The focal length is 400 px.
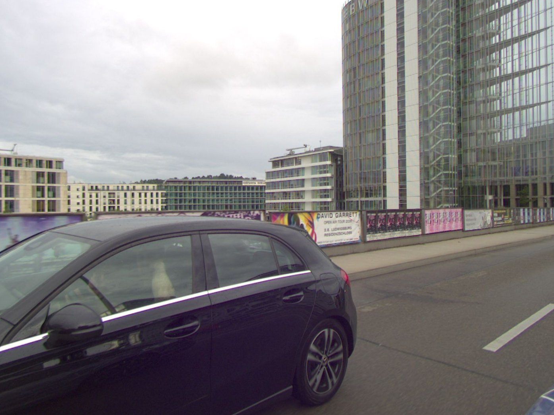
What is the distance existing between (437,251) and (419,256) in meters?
1.43

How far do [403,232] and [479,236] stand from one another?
5.83m

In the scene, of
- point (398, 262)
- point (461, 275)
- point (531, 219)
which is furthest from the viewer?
point (531, 219)

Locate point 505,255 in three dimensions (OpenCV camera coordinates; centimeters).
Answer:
(675, 133, 1192)

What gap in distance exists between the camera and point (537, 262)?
421 inches

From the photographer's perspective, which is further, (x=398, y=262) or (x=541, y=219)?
(x=541, y=219)

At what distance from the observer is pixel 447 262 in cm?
1067

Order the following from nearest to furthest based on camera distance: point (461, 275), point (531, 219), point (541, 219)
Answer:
point (461, 275), point (531, 219), point (541, 219)

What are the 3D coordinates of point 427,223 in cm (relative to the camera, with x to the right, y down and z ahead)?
(562, 52, 1458)

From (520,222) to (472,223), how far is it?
7707mm

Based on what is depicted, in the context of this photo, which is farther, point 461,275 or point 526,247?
point 526,247

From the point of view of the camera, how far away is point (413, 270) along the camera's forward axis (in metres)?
9.09

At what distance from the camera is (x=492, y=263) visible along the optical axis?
1056 centimetres

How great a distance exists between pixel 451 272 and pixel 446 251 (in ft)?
8.92

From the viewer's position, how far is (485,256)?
1192 centimetres

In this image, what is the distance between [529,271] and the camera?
9335mm

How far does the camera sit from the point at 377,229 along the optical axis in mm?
12209

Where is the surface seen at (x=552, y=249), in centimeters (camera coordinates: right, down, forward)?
(945, 132, 1405)

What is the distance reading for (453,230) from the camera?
1659 cm

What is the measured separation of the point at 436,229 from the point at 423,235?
0.83 meters

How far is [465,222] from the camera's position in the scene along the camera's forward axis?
17.3m

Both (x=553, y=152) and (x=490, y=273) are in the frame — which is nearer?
(x=490, y=273)

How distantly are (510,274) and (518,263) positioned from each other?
1999 millimetres
